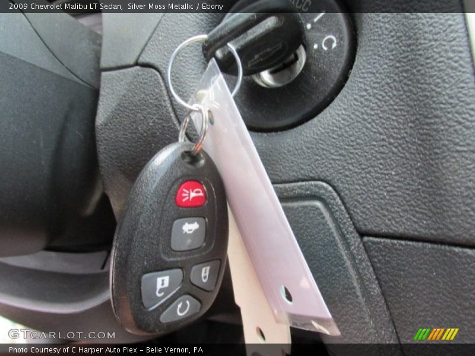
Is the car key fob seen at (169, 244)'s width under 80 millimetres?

Yes.

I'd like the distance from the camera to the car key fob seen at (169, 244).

217 millimetres.

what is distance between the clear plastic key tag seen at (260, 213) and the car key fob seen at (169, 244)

31 millimetres.

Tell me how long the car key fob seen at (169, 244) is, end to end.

62 millimetres.

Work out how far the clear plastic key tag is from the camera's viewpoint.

212 millimetres.

